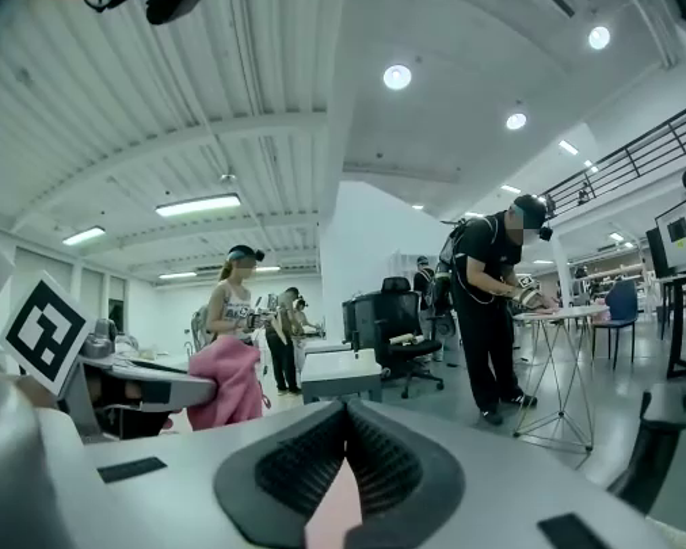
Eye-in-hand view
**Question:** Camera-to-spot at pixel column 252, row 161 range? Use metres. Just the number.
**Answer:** 2.21

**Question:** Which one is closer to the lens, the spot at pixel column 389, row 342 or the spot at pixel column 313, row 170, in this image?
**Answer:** spot at pixel column 389, row 342

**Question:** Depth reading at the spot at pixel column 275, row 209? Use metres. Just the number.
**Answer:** 3.22

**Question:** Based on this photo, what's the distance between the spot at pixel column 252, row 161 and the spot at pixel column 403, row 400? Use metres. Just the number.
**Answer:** 2.96

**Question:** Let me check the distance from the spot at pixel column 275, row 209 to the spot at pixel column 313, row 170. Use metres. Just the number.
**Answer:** 1.03

